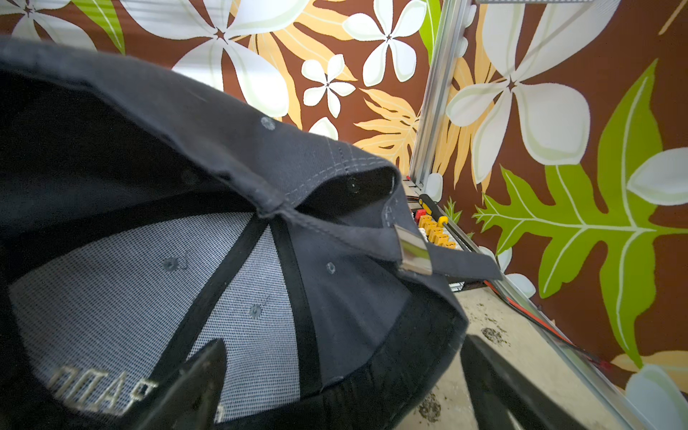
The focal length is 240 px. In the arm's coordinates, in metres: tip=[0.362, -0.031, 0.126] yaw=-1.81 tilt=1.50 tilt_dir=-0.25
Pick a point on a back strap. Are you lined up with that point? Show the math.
Back strap: at (357, 238)
Spot straight below the gripper: (338, 418)
Error right in the image ≈ 0.004 m
Error up in the image ≈ 0.017 m
Image right, in the arm's axes = (cos(yaw), sin(yaw)) = (cos(-1.81), sin(-1.81)) = (-0.237, -0.972)
Image up, in the arm's axes = (-sin(yaw), cos(yaw)) = (0.972, -0.237)
Move = error right × image right + error up × image up = 0.004 × (-0.237, -0.972) + 0.017 × (0.972, -0.237) = (0.016, -0.008) m
New position = tip + move = (0.362, -0.031) + (0.016, -0.008) = (0.378, -0.039) m
Length of the move = √(0.016² + (-0.008)²) = 0.018 m
Lined up (within 0.02 m)? 0.018 < 0.02, so yes
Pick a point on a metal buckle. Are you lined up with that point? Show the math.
Metal buckle: at (413, 253)
Spot straight below the gripper: (338, 418)
Error right in the image ≈ 0.029 m
Error up in the image ≈ 0.025 m
Image right, in the arm's axes = (cos(yaw), sin(yaw)) = (cos(-1.81), sin(-1.81)) = (-0.237, -0.972)
Image up, in the arm's axes = (-sin(yaw), cos(yaw)) = (0.972, -0.237)
Move = error right × image right + error up × image up = 0.029 × (-0.237, -0.972) + 0.025 × (0.972, -0.237) = (0.017, -0.034) m
New position = tip + move = (0.362, -0.031) + (0.017, -0.034) = (0.379, -0.065) m
Length of the move = √(0.017² + (-0.034)²) = 0.038 m
Lined up (within 0.02 m)? 0.038 ≥ 0.02, so no
